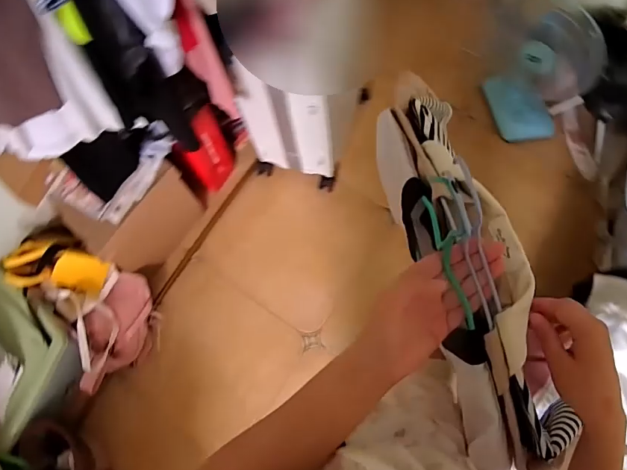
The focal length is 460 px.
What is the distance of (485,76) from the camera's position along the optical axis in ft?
5.533

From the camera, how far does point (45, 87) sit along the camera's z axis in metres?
0.781

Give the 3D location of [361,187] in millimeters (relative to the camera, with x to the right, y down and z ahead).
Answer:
(160, -158, 1527)

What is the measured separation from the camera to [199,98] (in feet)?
4.179

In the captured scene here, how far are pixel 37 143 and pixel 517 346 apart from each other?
3.345 ft

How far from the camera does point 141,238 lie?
137.8 centimetres

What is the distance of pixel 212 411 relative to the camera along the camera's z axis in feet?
4.528

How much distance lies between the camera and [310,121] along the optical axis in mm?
1239

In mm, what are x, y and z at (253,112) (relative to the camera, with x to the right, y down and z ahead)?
(-176, -357, 1299)

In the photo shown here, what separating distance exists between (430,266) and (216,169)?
1.252 metres

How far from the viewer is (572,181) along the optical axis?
151.1 centimetres

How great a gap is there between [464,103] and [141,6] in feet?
4.456

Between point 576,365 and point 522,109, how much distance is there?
151.1 cm

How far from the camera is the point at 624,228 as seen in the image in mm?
1081

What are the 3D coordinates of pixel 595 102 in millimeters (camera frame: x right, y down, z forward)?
(949, -447, 1294)

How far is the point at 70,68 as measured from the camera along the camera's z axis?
0.752 metres

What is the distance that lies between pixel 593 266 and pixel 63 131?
152.8 centimetres
